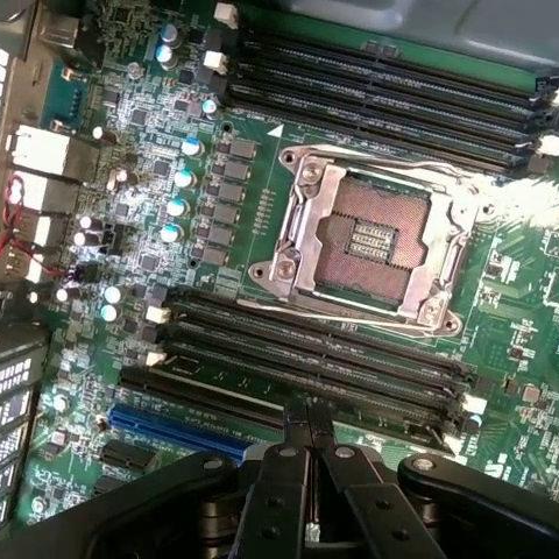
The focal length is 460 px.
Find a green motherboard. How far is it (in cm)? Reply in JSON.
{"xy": [551, 280], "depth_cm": 20.7}
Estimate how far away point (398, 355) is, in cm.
21.2
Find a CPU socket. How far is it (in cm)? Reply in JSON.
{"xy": [375, 233], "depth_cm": 21.1}
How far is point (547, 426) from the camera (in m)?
0.213
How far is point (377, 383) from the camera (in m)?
0.216
